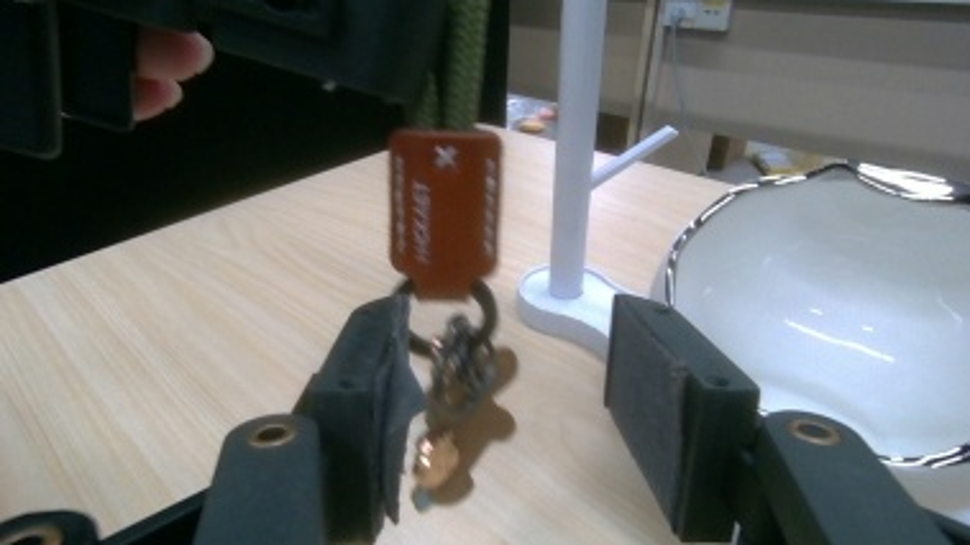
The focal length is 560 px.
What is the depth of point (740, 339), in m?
0.25
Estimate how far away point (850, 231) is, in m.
0.23
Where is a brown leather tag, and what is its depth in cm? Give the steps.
Position in the image: (444, 213)
Opposite edges: (446, 131), (446, 298)
Apparent size = 298 − 131 = 167 px
True size ≈ 3.6 cm
Distance = focal length × true size ÷ apparent size = 560 × 3.6 ÷ 167 = 12.1 cm
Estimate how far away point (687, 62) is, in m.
1.58
